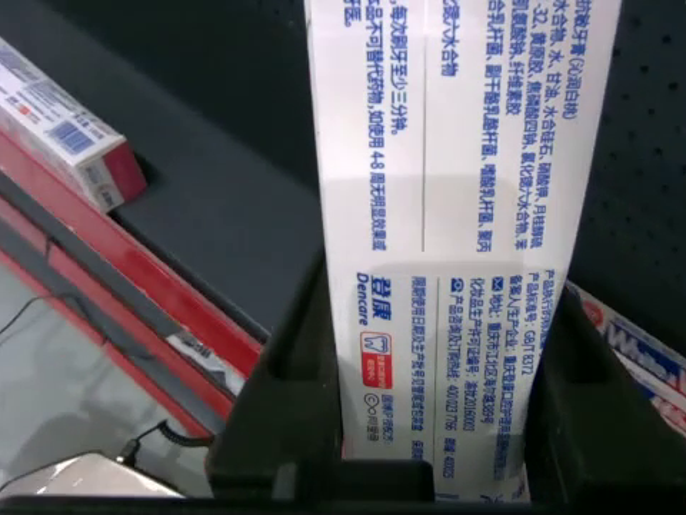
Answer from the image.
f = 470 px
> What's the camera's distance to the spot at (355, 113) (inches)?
2.6 inches
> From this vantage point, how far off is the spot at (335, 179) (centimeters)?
7.2 centimeters
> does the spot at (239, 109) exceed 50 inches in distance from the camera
No
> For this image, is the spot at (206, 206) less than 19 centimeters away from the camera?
No
